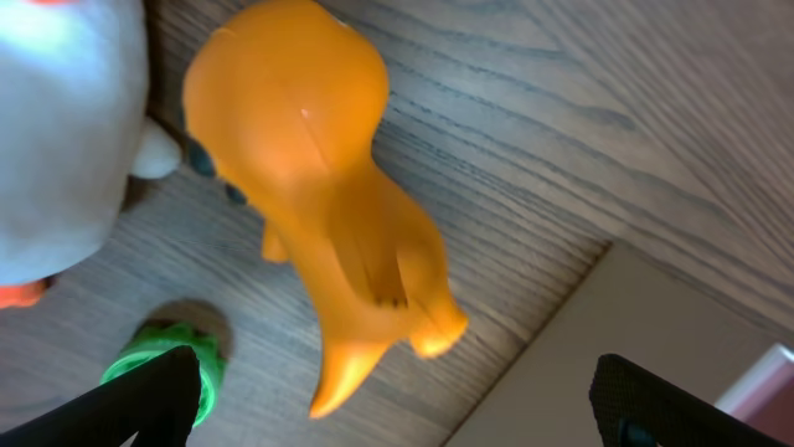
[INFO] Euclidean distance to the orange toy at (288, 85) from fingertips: 8.2 centimetres.
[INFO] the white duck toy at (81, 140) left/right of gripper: Left.
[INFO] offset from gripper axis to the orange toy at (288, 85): Left 3.1 centimetres; up 5.8 centimetres.
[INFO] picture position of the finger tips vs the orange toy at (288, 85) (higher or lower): Lower.
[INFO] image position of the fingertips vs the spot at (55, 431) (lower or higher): Higher.
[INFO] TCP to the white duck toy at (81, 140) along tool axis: 5.6 centimetres.
